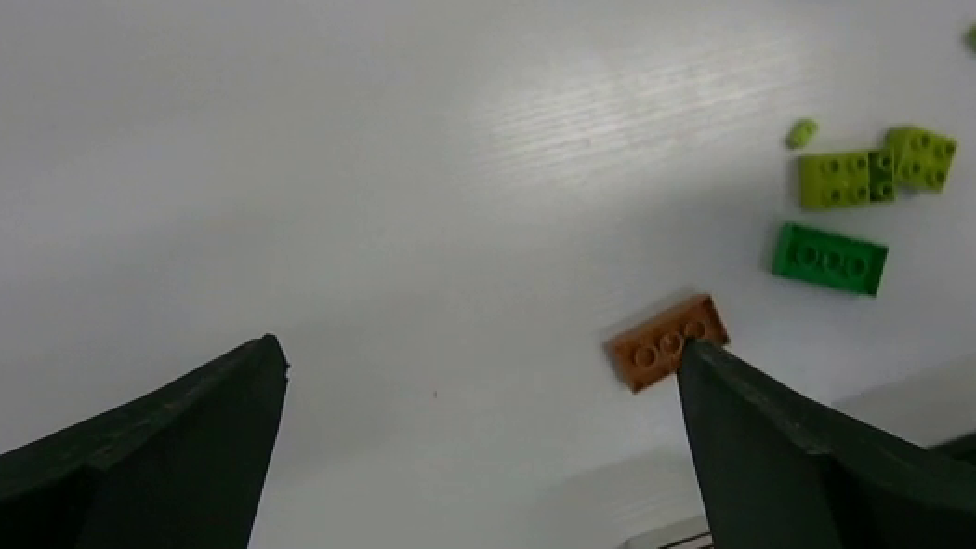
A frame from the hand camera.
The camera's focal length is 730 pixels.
Question: Edge to edge, how wide is the yellow-green lego at pixel (923, 151), in centimeters?
Answer: About 3.6 cm, judging by the image.

Question: I'm about to grab the green brick at pixel (811, 255). How wide is it, in centimeters?
Answer: 3.0 cm

Question: What depth does the camera see the yellow-green lego at pixel (923, 151) at, in centimeters?
Answer: About 40.9 cm.

